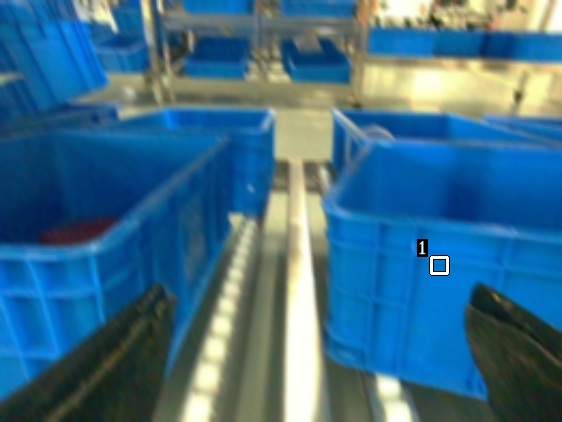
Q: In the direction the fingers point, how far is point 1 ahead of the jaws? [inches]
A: 5.4 inches
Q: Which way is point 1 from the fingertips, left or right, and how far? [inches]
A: Right: 4.2 inches
